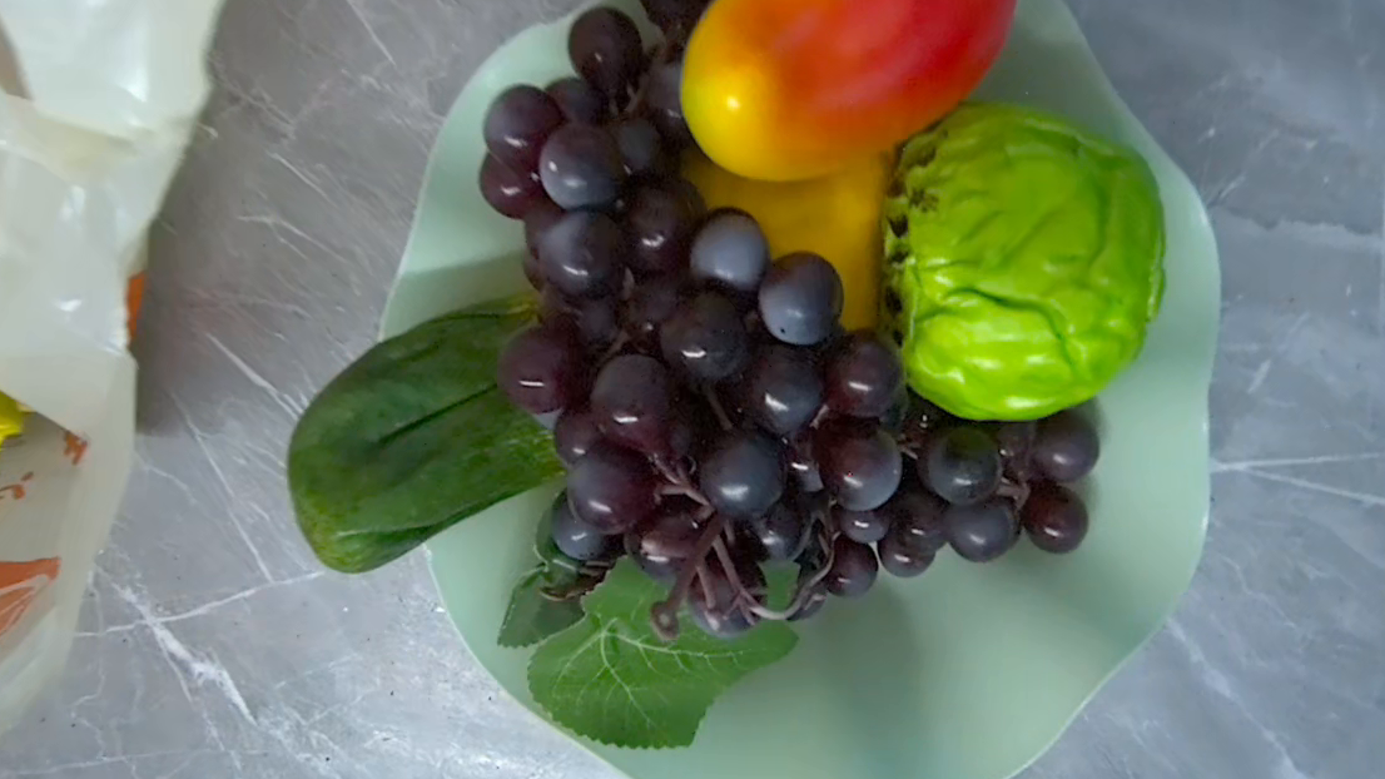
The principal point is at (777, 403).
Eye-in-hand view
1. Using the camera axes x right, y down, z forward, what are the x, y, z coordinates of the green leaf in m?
(-0.032, 0.070, 0.229)
